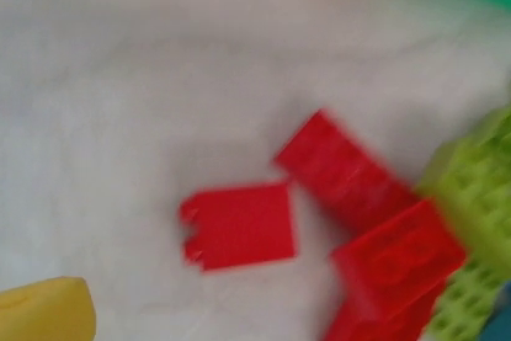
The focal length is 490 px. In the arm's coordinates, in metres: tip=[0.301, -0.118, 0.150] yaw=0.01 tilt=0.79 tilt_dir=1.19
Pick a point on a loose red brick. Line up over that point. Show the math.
Loose red brick: pixel (239, 225)
Spot straight below the gripper: (219, 275)
Gap right in the image ≈ 0.006 m
Gap up in the image ≈ 0.020 m
Image right, in the arm's axes = (cos(yaw), sin(yaw)) = (cos(0.01), sin(0.01)) = (1.000, 0.010)
Image up, in the arm's axes = (-sin(yaw), cos(yaw)) = (-0.010, 1.000)
Move = gap right × image right + gap up × image up = 0.006 × (1.000, 0.010) + 0.020 × (-0.010, 1.000) = (0.006, 0.020) m
Target = tip + move = (0.301, -0.118) + (0.006, 0.020) = (0.307, -0.098) m
Distance to move = √(0.006² + 0.020²) = 0.021 m
Lined up before the move (within 0.02 m)? 0.021 ≥ 0.02, so no
